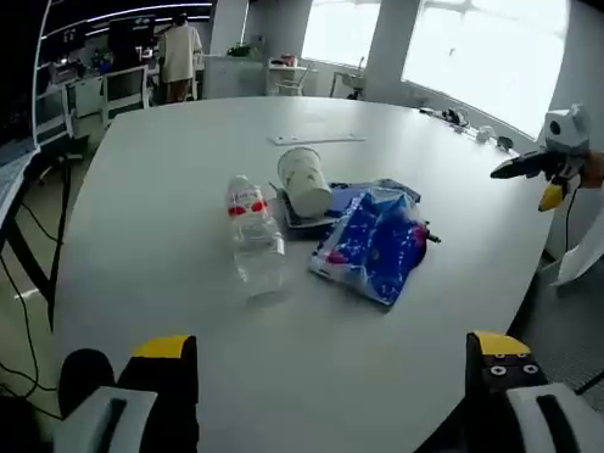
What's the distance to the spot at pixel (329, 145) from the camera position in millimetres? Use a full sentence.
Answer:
The distance between the lens and the spot at pixel (329, 145) is 625 mm.
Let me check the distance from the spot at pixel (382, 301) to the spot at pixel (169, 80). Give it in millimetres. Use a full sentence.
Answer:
The spot at pixel (169, 80) lies at a distance from the spot at pixel (382, 301) of about 2845 mm.
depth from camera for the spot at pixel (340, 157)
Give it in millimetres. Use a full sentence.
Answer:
The estimated depth of the spot at pixel (340, 157) from the camera is 569 mm.
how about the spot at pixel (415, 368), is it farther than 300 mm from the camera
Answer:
No.
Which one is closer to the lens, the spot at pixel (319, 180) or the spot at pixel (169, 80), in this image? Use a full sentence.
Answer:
Weighing the spot at pixel (319, 180) against the spot at pixel (169, 80) for camera distance, the nearer is the spot at pixel (319, 180).
